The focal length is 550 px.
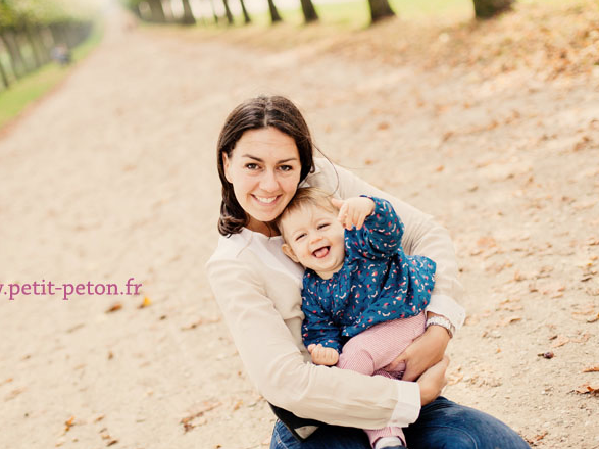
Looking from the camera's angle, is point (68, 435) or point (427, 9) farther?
point (427, 9)

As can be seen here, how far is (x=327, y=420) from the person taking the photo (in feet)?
7.30

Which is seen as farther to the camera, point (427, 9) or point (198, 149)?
point (427, 9)

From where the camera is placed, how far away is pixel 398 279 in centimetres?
256

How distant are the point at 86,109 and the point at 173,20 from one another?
143 feet

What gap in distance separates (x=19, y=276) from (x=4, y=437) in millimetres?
3263

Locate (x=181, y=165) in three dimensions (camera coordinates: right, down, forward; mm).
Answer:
(-2010, -995, 9360)

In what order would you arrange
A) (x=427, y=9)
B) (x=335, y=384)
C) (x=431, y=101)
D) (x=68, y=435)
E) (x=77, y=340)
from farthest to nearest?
1. (x=427, y=9)
2. (x=431, y=101)
3. (x=77, y=340)
4. (x=68, y=435)
5. (x=335, y=384)

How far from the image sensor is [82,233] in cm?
771

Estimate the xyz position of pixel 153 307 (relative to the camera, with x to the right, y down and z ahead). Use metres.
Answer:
(-1.43, 0.82, 5.39)

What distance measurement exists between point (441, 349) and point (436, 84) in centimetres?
770

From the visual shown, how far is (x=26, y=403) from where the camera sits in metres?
4.36

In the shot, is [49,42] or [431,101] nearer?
[431,101]

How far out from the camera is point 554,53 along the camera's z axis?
26.8 ft

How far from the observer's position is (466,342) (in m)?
3.77

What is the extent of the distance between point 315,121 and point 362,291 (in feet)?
23.7

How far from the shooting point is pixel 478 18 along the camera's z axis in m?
11.2

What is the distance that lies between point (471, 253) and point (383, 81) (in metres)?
6.72

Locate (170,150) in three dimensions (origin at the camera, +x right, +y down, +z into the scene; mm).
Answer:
(-2417, -1389, 10368)

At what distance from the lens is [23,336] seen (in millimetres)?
5445

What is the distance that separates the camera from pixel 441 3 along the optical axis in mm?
15667

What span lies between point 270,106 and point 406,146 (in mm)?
5030

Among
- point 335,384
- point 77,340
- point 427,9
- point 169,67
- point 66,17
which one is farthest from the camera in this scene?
point 66,17
